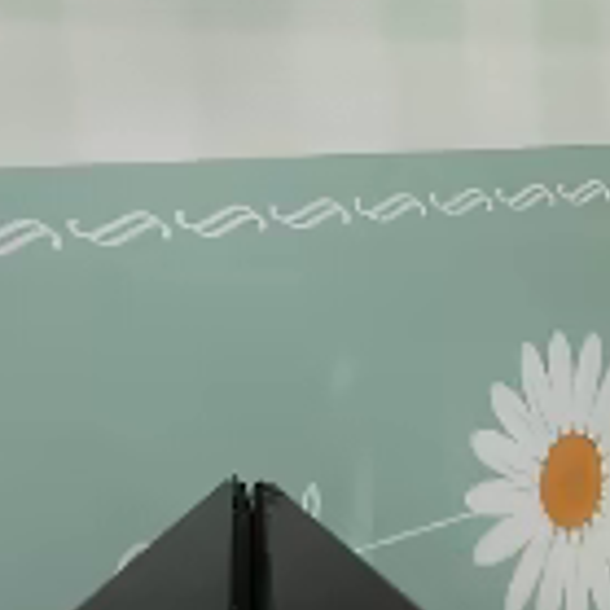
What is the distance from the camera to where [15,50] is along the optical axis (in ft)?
0.94

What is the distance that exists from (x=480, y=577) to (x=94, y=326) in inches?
7.24

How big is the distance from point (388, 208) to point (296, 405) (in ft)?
0.25

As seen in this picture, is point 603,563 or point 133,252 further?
point 603,563

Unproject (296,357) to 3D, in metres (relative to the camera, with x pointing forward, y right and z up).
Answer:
(0.342, -0.003, -0.017)

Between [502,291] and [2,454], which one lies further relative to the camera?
[502,291]

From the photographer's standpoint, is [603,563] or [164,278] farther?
[603,563]

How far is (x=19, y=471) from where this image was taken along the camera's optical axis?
0.28m

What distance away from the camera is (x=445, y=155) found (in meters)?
0.38

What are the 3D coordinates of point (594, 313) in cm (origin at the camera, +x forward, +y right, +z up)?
(43.4, 11.8, -0.4)

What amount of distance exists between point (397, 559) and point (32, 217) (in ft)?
0.57

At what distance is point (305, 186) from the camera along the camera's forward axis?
0.34m

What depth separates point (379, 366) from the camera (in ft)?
1.19

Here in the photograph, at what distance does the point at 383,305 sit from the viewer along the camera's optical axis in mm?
365

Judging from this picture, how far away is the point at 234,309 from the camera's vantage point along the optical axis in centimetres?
32.8

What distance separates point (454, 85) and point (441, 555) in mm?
170

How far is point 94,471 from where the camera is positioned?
297 millimetres

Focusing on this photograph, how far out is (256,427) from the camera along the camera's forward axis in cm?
33.2

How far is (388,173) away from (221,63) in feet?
0.24

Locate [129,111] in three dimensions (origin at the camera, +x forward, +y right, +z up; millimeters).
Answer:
(307, -51, 56)
